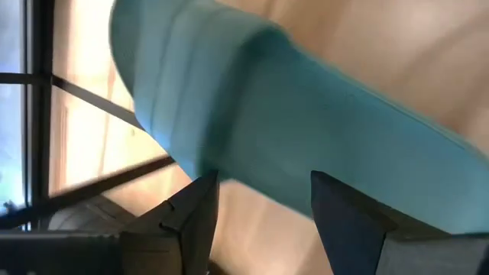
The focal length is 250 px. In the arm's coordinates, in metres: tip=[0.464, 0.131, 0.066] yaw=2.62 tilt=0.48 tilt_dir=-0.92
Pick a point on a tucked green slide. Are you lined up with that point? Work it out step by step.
Tucked green slide: at (254, 113)
Spot straight below the gripper: (303, 154)
Error right in the picture ≈ -0.031 m
Error up in the picture ≈ 0.026 m
Picture right, in the arm's axes = (cos(yaw), sin(yaw)) = (cos(2.62), sin(2.62)) = (-0.867, 0.498)
Picture up, in the arm's axes = (-sin(yaw), cos(yaw)) = (-0.498, -0.867)
Move = error right · picture right + error up · picture up = -0.031 · (-0.867, 0.498) + 0.026 · (-0.498, -0.867) = (0.014, -0.038) m
Target = tip + move = (0.464, 0.131) + (0.014, -0.038) = (0.478, 0.093) m
Length of the move = √(0.014² + (-0.038)²) = 0.040 m
Lined up (within 0.02 m)? 0.040 ≥ 0.02, so no
